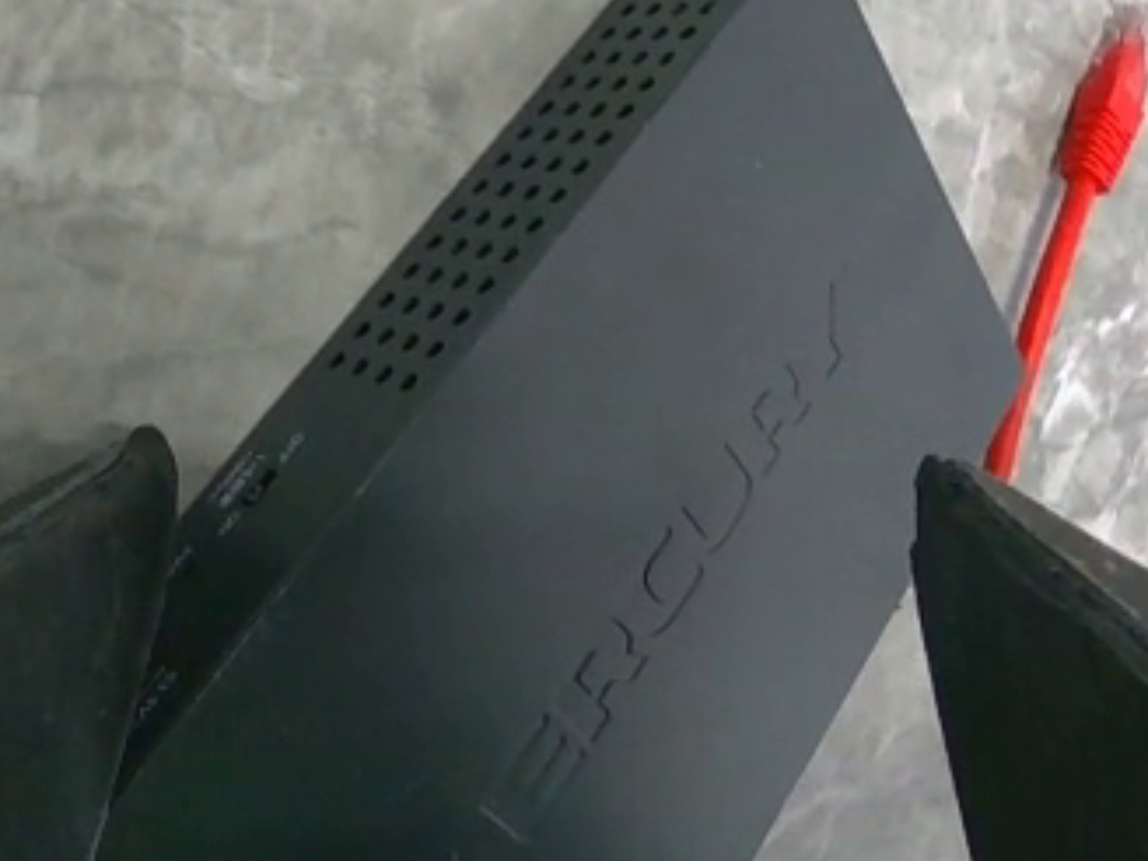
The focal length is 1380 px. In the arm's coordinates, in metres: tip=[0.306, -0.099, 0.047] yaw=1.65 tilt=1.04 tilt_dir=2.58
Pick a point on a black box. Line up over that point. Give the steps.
Black box: at (540, 586)
Going straight down, the gripper lands at: (485, 465)
Offset right in the image ≈ 0.009 m
Offset up in the image ≈ -0.016 m
Image right, in the arm's axes = (cos(yaw), sin(yaw)) = (cos(1.65), sin(1.65)) = (-0.079, 0.997)
Image up, in the arm's axes = (-sin(yaw), cos(yaw)) = (-0.997, -0.079)
Move = offset right × image right + offset up × image up = 0.009 × (-0.079, 0.997) + (-0.016) × (-0.997, -0.079) = (0.015, 0.010) m
New position = tip + move = (0.306, -0.099) + (0.015, 0.010) = (0.321, -0.089) m
Distance to move = √(0.015² + 0.010²) = 0.018 m
Lined up to begin with (within 0.02 m)? 0.018 < 0.02, so yes
